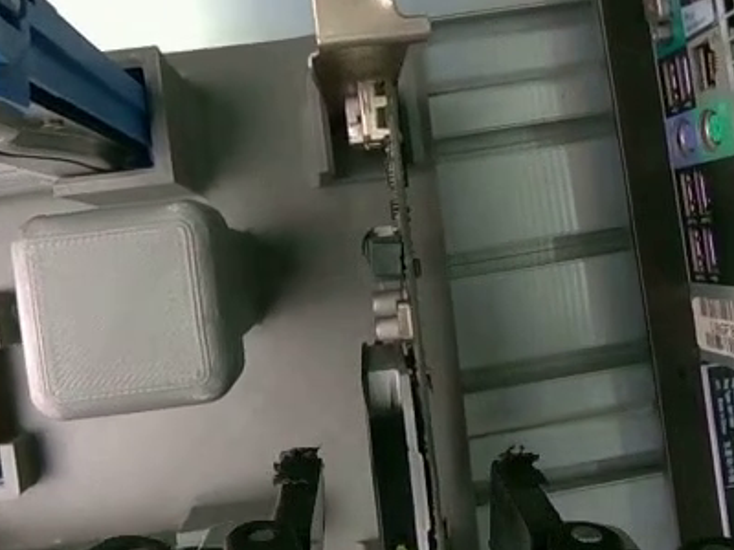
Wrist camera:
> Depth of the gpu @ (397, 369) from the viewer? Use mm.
The gpu @ (397, 369) sits about 167 millimeters away.
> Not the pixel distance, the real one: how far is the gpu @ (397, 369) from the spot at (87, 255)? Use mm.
It comes to 86 millimeters.
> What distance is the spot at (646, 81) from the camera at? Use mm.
It's 230 millimeters away.
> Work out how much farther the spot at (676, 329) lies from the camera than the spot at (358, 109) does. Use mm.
The gap is 71 millimeters.
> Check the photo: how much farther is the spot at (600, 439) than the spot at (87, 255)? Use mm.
Estimated 151 millimeters.
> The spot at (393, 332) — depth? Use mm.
The camera is 171 millimeters from the spot at (393, 332).
